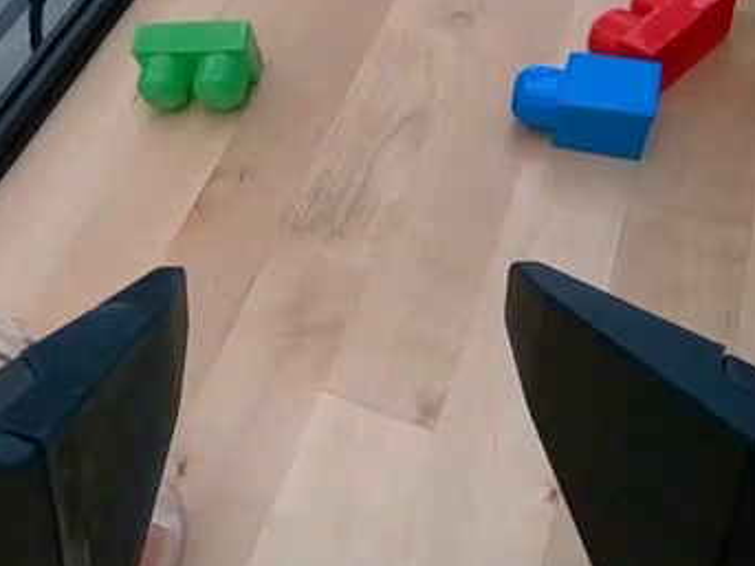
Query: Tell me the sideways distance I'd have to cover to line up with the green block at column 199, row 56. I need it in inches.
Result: left: 2.1
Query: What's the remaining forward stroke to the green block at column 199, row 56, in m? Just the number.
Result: 0.277
